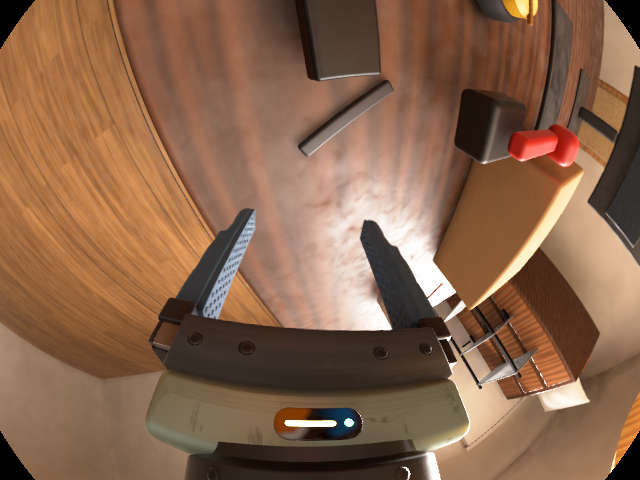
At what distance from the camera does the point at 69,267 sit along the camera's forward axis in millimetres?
805

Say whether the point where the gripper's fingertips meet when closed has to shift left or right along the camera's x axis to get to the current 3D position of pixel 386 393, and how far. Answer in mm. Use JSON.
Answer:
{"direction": "right", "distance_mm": 25}

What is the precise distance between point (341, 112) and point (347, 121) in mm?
12

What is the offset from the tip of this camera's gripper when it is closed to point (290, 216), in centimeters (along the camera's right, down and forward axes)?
(-3.1, -1.9, 12.7)

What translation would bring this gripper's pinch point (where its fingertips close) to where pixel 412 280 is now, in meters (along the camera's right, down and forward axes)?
(0.055, 0.032, -0.062)

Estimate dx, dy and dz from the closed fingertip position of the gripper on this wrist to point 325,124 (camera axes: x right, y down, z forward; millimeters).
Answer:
(14, -109, 47)

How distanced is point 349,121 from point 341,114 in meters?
0.013

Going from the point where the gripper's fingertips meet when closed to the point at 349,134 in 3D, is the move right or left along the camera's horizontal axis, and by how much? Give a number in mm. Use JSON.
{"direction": "right", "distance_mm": 42}

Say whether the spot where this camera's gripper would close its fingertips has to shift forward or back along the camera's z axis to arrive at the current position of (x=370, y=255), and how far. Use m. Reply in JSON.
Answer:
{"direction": "back", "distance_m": 0.024}

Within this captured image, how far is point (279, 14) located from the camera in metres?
0.123

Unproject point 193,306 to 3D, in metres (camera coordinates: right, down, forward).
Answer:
(-0.046, 0.024, 0.071)

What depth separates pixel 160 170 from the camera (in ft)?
2.613

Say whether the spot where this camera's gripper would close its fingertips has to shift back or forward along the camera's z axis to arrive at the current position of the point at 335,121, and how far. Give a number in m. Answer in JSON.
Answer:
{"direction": "forward", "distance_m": 0.045}

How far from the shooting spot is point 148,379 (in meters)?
2.114

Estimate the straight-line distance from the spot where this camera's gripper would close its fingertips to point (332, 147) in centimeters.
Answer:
12.4

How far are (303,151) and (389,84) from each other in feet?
0.407

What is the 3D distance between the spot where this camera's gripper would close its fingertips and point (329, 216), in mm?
156

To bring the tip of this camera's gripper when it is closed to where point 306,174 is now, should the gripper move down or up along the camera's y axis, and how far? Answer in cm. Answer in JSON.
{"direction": "up", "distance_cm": 6.6}

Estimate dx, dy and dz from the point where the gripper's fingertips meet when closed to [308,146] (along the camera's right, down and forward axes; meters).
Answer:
(-0.004, -0.087, 0.056)

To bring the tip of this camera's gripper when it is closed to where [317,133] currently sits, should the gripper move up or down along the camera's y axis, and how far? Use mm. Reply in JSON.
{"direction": "up", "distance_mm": 99}
